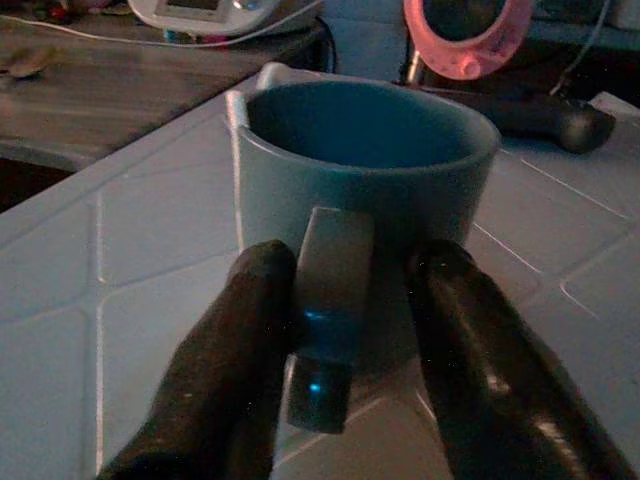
what depth is the spot at (77,384) at
A) 691 millimetres
B) 246 millimetres
C) 146 millimetres
D) 412 millimetres
Answer:
C
How far is the blue mug seen at (365,191) from where the picture was taken?
A) 93 millimetres
B) 145 millimetres
Answer:
A
quick check: the spot at (361,296) or the spot at (278,111) closer to cam?
A) the spot at (278,111)
B) the spot at (361,296)
Answer:
B
